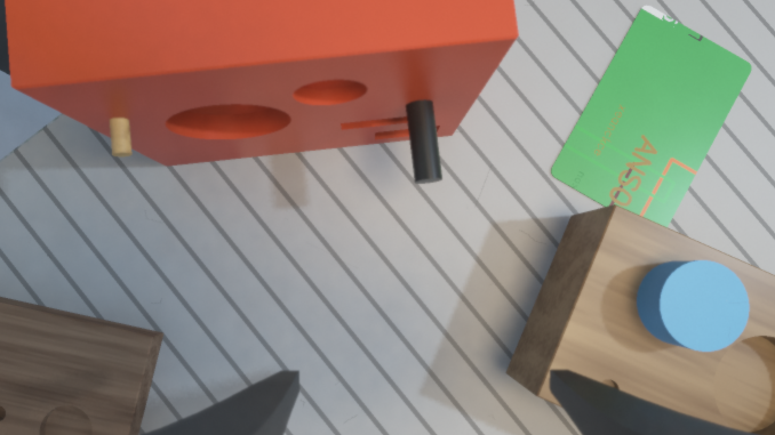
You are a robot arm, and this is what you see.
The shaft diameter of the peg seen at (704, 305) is 3 centimetres.
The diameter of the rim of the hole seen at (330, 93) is 2 centimetres.
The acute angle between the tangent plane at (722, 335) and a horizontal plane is 0 deg.
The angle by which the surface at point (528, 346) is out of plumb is 0 deg.
